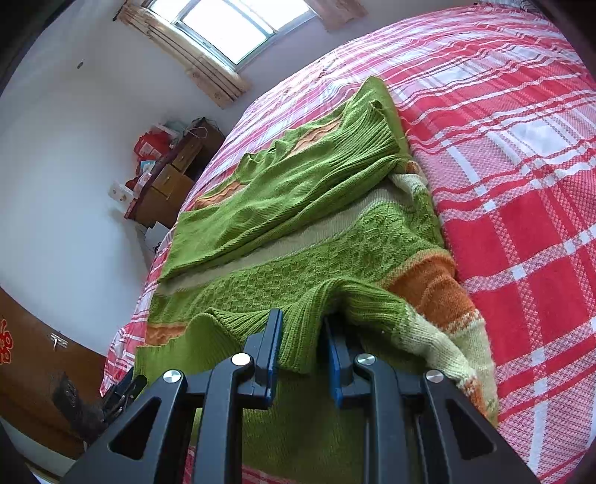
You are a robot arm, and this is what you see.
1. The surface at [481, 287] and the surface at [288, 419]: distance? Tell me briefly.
It's about 4.7 inches.
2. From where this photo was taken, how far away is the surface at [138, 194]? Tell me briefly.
I'd estimate 54.8 inches.
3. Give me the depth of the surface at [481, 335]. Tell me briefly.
The depth is 2.6 inches.
